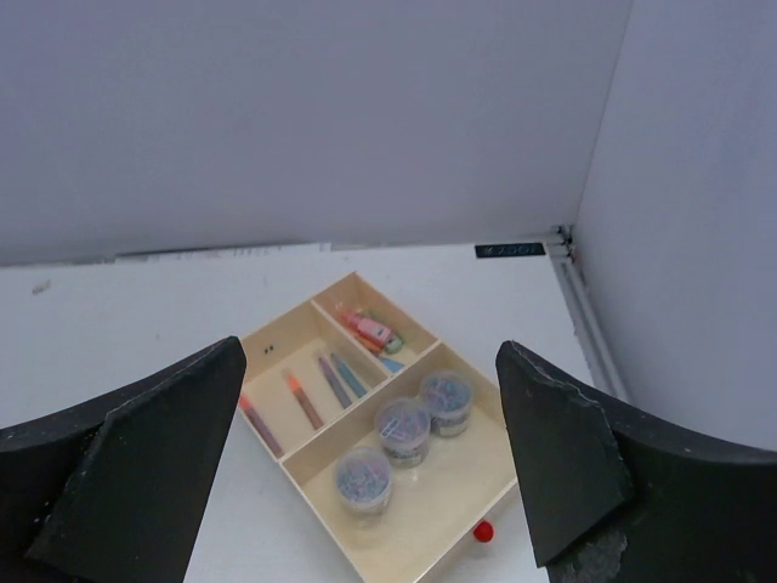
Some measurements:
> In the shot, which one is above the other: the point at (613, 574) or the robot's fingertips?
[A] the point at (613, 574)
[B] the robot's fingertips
[B]
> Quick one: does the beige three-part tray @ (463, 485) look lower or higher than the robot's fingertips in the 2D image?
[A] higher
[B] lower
[B]
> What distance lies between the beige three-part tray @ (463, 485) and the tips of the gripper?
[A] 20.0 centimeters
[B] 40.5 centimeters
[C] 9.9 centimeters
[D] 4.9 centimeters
[B]
